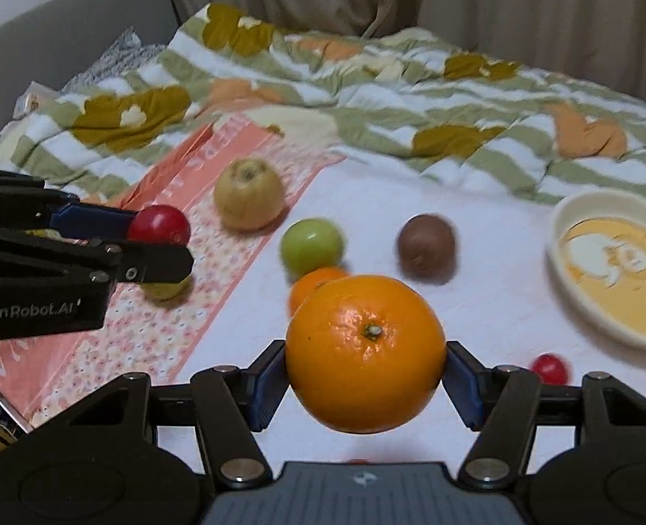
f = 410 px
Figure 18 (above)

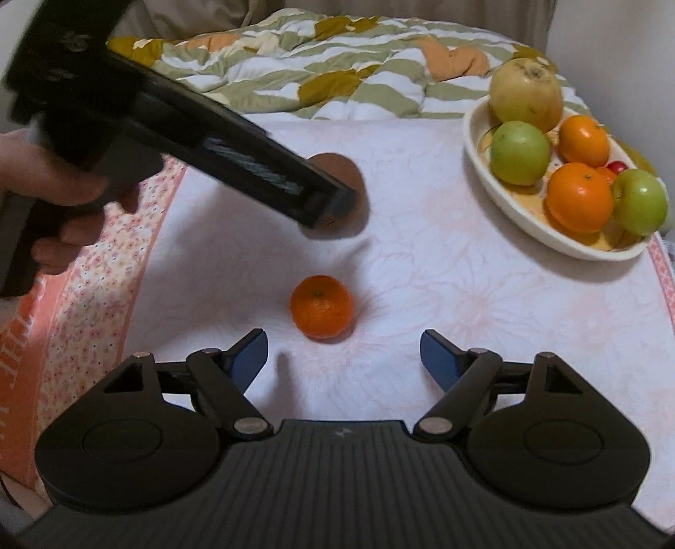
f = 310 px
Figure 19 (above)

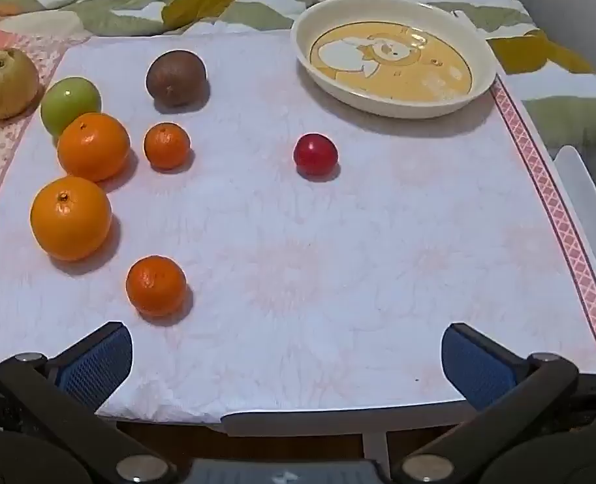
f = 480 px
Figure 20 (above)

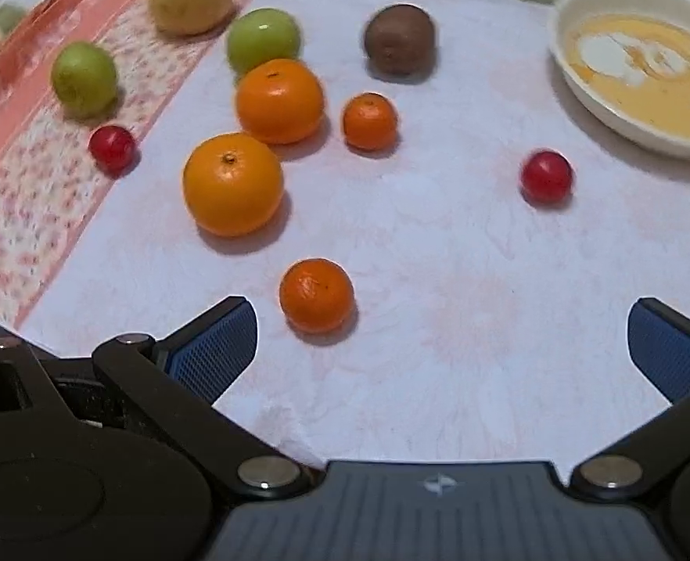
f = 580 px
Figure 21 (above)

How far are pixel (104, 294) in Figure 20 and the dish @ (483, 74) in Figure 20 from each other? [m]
0.382 metres.

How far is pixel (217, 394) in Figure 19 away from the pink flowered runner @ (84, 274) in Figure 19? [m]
0.261 metres.

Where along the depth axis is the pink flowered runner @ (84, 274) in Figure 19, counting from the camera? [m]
0.223 metres.

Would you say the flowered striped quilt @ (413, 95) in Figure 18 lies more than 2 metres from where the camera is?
No.

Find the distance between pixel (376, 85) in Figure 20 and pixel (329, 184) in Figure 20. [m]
0.129 metres.

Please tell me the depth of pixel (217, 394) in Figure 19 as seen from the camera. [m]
0.069 metres.

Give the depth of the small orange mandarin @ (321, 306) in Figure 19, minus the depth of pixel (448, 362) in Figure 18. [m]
0.043 metres.

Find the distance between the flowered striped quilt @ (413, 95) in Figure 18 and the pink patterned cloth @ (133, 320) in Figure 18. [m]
0.878 metres.

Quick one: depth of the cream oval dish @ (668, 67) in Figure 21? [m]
0.390 metres.

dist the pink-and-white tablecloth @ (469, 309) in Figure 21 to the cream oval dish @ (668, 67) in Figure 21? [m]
0.274 metres.

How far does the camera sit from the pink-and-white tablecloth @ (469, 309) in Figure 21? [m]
0.307 metres.

